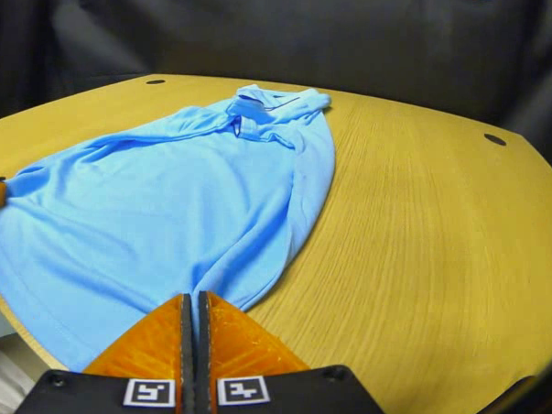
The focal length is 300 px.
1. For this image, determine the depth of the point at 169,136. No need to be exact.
0.33 m.
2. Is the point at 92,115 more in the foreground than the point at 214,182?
No.
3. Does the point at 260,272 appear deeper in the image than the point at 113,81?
No.
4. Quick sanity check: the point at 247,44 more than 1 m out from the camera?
No.
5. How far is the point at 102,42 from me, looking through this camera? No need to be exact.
0.72 m.
